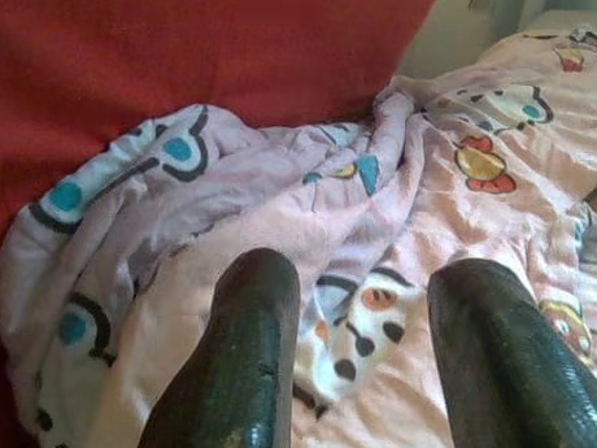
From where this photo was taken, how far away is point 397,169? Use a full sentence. From the viewpoint of this photo, point 397,169 is 59.0 cm away.
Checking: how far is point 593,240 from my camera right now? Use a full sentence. Point 593,240 appears at a camera distance of 49.7 cm.
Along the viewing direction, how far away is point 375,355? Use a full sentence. Point 375,355 has a depth from the camera of 40.0 cm.
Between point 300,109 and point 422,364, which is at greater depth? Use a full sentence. As for point 300,109 and point 422,364, the farther away is point 300,109.
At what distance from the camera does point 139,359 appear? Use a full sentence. The distance from the camera to point 139,359 is 35.4 cm.
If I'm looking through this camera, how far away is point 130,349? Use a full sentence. In camera coordinates, point 130,349 has a depth of 35.7 cm.
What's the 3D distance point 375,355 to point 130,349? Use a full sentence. Going straight from point 375,355 to point 130,349 covers 18.1 cm.
